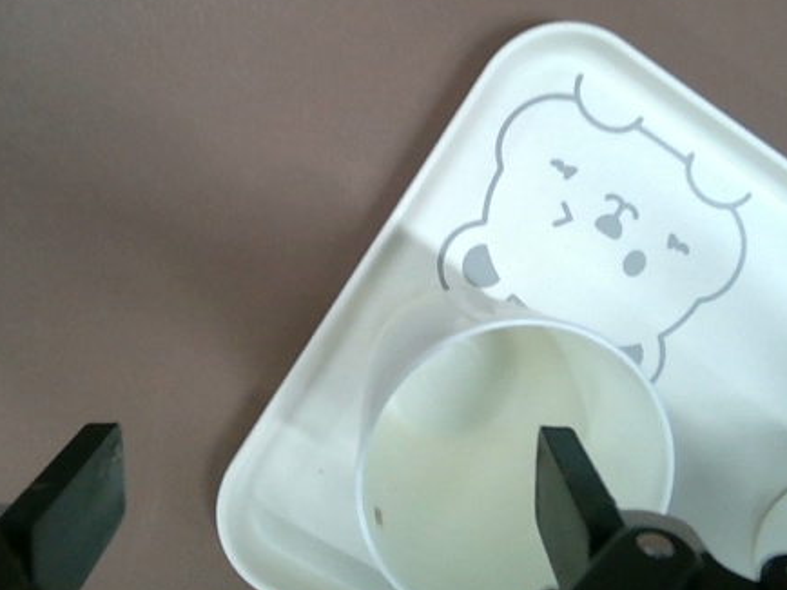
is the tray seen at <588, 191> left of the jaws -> No
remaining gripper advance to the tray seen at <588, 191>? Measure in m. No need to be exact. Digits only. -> 0.09
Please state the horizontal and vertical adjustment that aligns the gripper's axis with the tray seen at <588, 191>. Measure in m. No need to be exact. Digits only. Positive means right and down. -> [0.09, -0.06]
